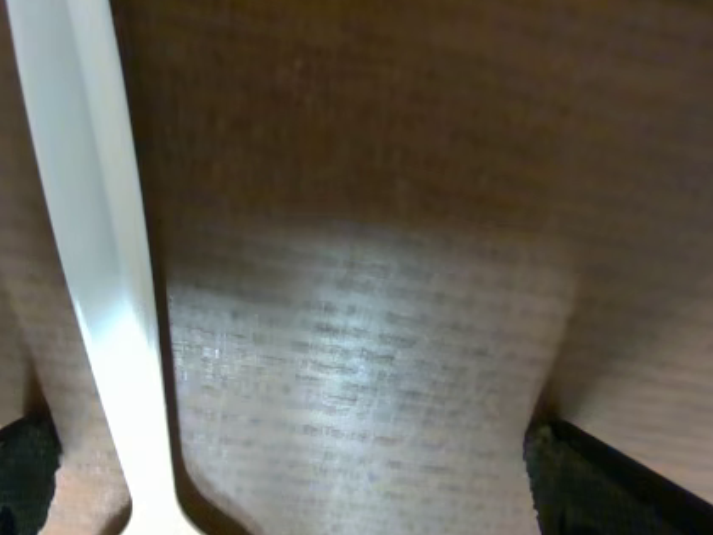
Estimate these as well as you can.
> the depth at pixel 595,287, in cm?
8.4 cm
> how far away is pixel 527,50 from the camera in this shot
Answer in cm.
6.5 cm
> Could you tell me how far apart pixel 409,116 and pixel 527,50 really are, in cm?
1.5 cm
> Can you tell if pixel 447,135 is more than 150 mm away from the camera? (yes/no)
No
